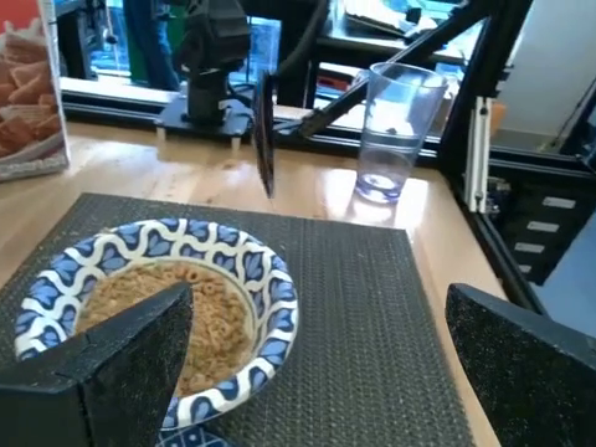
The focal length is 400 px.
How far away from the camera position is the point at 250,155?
55.7cm

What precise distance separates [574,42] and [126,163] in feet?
11.42

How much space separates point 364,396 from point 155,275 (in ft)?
0.60

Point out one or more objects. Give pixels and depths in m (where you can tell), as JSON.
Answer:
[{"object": "clear plastic cup", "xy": [395, 129]}, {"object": "bowl", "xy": [128, 291], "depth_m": 0.292}]

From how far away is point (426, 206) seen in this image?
0.52 m

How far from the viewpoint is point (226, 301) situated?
0.32 meters

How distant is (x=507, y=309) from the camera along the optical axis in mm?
89

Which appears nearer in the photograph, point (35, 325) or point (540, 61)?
point (35, 325)

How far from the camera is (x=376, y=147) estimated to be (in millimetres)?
475

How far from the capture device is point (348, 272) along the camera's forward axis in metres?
0.39

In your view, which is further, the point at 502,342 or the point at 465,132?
the point at 465,132

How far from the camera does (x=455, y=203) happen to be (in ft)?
1.76

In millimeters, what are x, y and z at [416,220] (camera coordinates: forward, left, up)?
(487, -141, 4)

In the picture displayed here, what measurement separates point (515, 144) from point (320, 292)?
3.28m

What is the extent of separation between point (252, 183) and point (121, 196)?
0.15 m

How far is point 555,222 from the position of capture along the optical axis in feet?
2.09

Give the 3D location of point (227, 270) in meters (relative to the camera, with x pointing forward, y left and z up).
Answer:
(0.341, 0.060, -0.040)

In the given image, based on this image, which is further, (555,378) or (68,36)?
(68,36)
